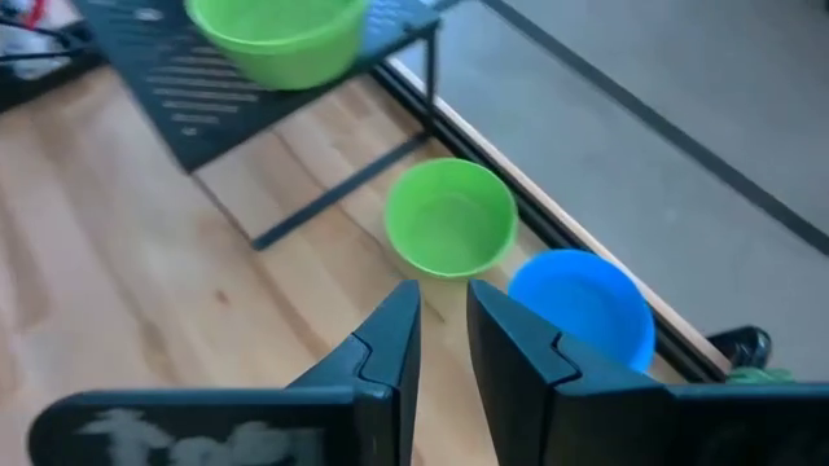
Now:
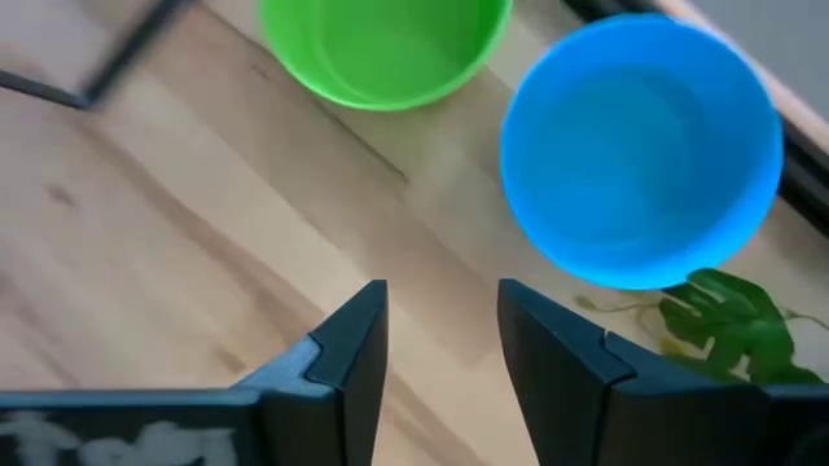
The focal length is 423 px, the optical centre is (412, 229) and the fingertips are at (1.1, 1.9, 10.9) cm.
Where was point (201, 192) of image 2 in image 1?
[313, 309]
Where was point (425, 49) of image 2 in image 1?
[462, 250]
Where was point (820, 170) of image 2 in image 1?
[675, 339]
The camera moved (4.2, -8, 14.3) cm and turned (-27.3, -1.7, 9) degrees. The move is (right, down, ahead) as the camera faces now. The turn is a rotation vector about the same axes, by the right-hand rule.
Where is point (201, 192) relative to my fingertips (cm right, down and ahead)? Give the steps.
Match in image 1: (313, 309)
Lens distortion: small
Without the rotation = (313, 309) rotated by (27.3, 1.7, -9) degrees = (322, 118)
Parallax in x = 322 - 201 = 121 px
Pixels from centre = 322 - 412 = -90 px
Depth = (focal length * move right - pixels from centre * move ahead) / parallax = (423 * 4.2 - (-90) * 14.3) / 121 = (1776.6 - (-1287)) / 121 = 3063.6 / 121 = 25.3 cm
Right of the camera ~ -12.7 cm
Down from the camera ~ -2.3 cm
Offset = (right, down, depth) - fingertips = (-12.7, -2.3, 25.3) - (1.1, 1.9, 10.9) = (-13.8, -4.2, 14.4) cm
Between the fingers? no
